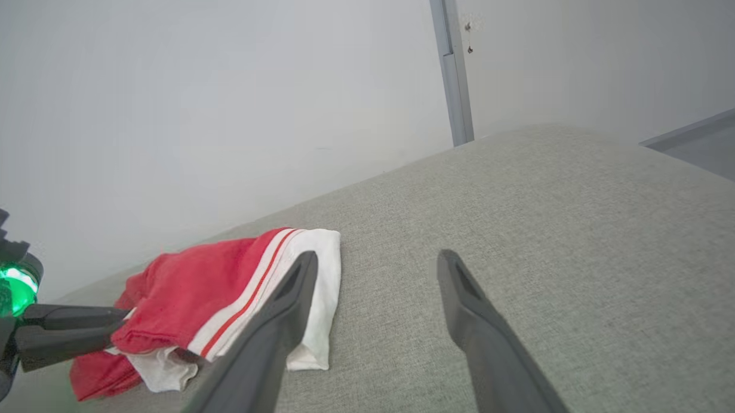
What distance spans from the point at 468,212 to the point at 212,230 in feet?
1.67

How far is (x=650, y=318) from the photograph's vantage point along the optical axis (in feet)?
0.52

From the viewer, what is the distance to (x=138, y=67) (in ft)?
1.47

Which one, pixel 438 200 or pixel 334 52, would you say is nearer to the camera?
pixel 438 200

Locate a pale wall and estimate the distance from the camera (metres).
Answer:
(227, 113), 0.500 metres

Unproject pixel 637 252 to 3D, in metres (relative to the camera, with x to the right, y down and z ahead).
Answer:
(0.180, 0.031, 0.191)

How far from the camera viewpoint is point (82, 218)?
527mm

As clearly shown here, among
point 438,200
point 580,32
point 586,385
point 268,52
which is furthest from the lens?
point 580,32

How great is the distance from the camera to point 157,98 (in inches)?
18.48

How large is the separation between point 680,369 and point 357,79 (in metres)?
0.52

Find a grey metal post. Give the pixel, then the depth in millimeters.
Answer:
(451, 71), 583 millimeters

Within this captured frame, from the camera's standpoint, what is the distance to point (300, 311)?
87 mm

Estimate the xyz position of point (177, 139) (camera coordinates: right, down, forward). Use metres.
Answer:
(-0.324, -0.113, 0.502)

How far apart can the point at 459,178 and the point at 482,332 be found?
0.917 ft

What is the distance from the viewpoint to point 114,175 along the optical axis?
0.51m

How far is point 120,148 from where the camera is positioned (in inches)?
19.30

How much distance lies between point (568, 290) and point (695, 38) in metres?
0.93

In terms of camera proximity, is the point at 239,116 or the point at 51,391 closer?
the point at 51,391

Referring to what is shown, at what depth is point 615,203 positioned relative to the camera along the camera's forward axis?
0.23m

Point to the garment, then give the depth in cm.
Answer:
[198,280], 23.6 cm
